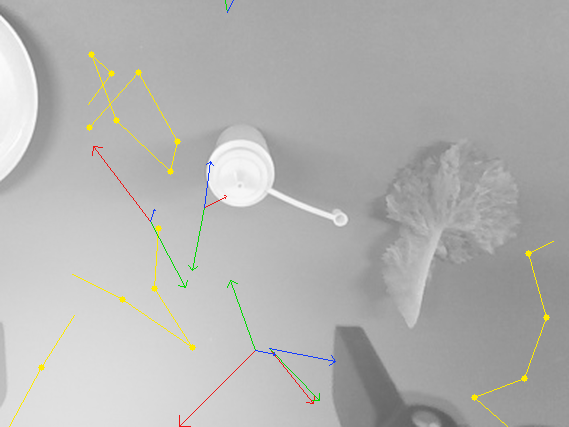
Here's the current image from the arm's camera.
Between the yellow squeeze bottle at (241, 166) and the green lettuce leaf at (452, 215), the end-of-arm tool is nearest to the yellow squeeze bottle.
